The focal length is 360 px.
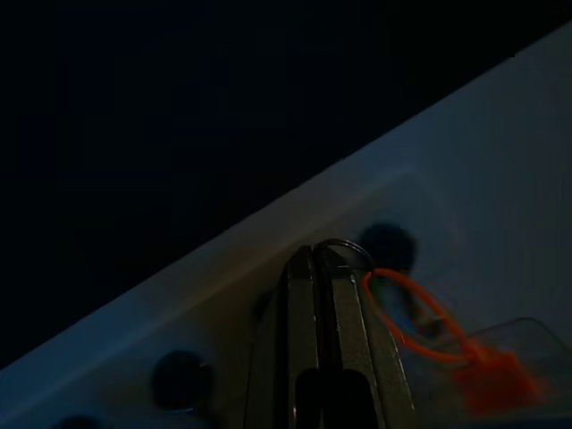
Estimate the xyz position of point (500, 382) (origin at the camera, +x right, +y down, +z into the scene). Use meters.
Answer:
(0.067, 0.052, 0.114)

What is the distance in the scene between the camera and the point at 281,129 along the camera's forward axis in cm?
12.9

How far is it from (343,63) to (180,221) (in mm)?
80

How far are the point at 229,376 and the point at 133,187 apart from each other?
0.240 ft

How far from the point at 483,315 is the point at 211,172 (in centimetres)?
10.4

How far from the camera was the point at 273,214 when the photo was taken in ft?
0.417

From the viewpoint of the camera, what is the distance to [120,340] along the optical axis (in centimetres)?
12.3

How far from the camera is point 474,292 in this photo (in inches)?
4.76

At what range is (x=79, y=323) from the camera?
123mm

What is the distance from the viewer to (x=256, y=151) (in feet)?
0.421

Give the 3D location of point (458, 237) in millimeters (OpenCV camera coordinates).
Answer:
(61, 7, 130)

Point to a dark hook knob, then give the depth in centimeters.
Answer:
(387, 249), 12.1 centimeters

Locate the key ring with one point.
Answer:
(347, 248)

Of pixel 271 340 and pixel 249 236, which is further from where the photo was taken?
pixel 249 236

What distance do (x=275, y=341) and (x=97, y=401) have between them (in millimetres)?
86

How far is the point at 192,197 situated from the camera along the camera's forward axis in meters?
0.127

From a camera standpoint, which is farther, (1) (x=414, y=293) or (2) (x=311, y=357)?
(1) (x=414, y=293)

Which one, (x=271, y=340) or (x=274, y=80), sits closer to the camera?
(x=271, y=340)

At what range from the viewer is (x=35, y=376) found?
122mm
